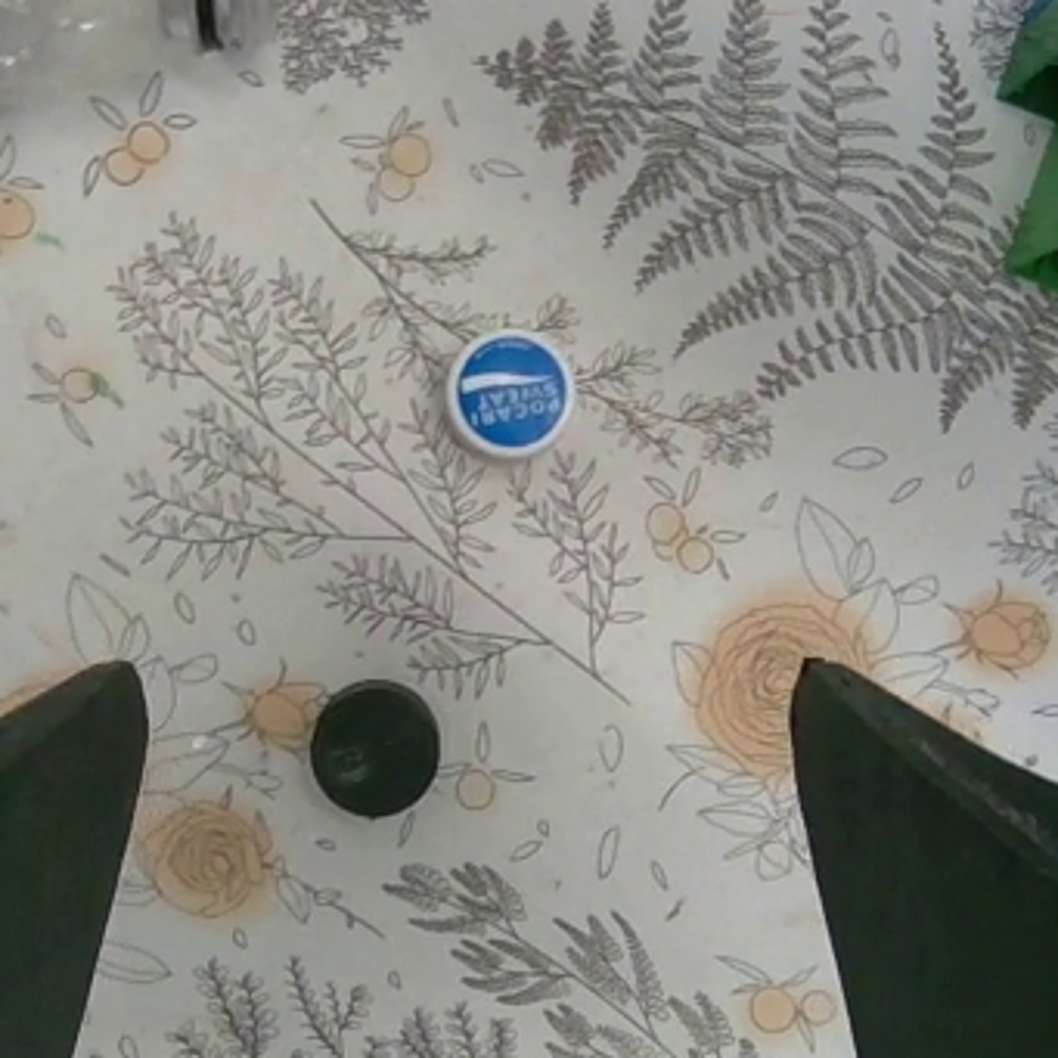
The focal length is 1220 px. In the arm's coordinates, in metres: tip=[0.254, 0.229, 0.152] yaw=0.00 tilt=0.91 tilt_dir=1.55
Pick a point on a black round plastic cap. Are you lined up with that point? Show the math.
Black round plastic cap: at (376, 746)
Where the gripper would land if lowered vertically: (453, 640)
Gap right in the picture ≈ -0.017 m
Gap up in the picture ≈ -0.023 m
Picture right, in the arm's axes = (cos(yaw), sin(yaw)) = (cos(0.00), sin(0.00)) = (1.000, 0.000)
Picture up, in the arm's axes = (-sin(yaw), cos(yaw)) = (0.000, 1.000)
Move = gap right × picture right + gap up × picture up = -0.017 × (1.000, 0.000) + (-0.023) × (0.000, 1.000) = (-0.017, -0.023) m
Target = tip + move = (0.254, 0.229) + (-0.017, -0.023) = (0.237, 0.206) m
Length of the move = √((-0.017)² + (-0.023)²) = 0.029 m
Lined up (within 0.02 m)? 0.029 ≥ 0.02, so no
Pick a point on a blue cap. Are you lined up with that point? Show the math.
Blue cap: at (510, 383)
Where the gripper would land if lowered vertically: (453, 640)
Gap right in the picture ≈ 0.012 m
Gap up in the picture ≈ 0.058 m
Picture right, in the arm's axes = (cos(yaw), sin(yaw)) = (cos(0.00), sin(0.00)) = (1.000, 0.000)
Picture up, in the arm's axes = (-sin(yaw), cos(yaw)) = (0.000, 1.000)
Move = gap right × picture right + gap up × picture up = 0.012 × (1.000, 0.000) + 0.058 × (0.000, 1.000) = (0.012, 0.058) m
Target = tip + move = (0.254, 0.229) + (0.012, 0.058) = (0.266, 0.287) m
Length of the move = √(0.012² + 0.058²) = 0.059 m
Lined up (within 0.02 m)? 0.059 ≥ 0.02, so no
